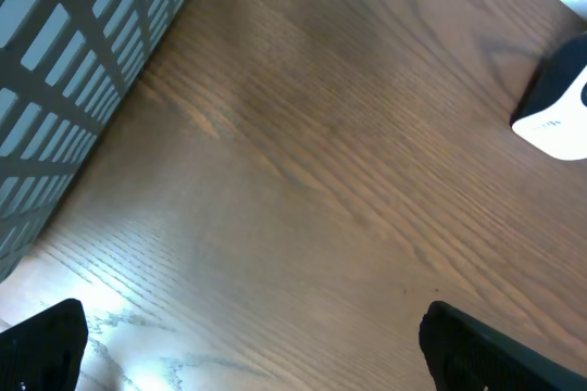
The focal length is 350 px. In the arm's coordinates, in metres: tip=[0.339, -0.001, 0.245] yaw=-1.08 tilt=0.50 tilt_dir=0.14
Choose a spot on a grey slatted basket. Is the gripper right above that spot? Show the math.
Grey slatted basket: pixel (11, 120)
Where the gripper would land: (201, 232)
Gap right in the picture ≈ -0.088 m
Gap up in the picture ≈ 0.065 m
Picture right, in the arm's axes = (cos(yaw), sin(yaw)) = (cos(-1.08), sin(-1.08)) = (0.471, -0.882)
Picture up, in the arm's axes = (-sin(yaw), cos(yaw)) = (0.882, 0.471)
Move = gap right × picture right + gap up × picture up = -0.088 × (0.471, -0.882) + 0.065 × (0.882, 0.471) = (0.016, 0.108) m
New position = tip + move = (0.339, -0.001) + (0.016, 0.108) = (0.355, 0.107) m
Distance to move = √(0.016² + 0.108²) = 0.109 m
Lined up (within 0.02 m)? 0.109 ≥ 0.02, so no
